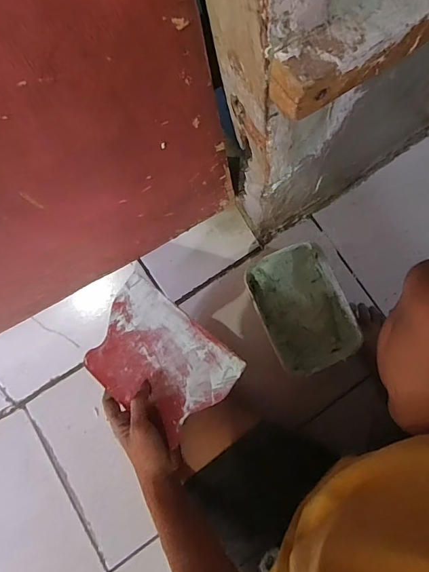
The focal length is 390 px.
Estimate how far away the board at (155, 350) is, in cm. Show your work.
Opposite edges: (113, 300), (226, 396)
Actual span: about 20.0 cm
Apparent span = sqrt((226 - 113)^2 + (396 - 300)^2) = 148 px
Depth = focal length * actual span / apparent span = 390 * 20.0 / 148 = 52.7 cm
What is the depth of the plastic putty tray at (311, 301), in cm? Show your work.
Opposite edges: (277, 250), (330, 367)
Actual span: about 21.8 cm
Apparent span = sqrt((330 - 277)^2 + (367 - 250)^2) = 128 px
Depth = focal length * actual span / apparent span = 390 * 21.8 / 128 = 66.4 cm
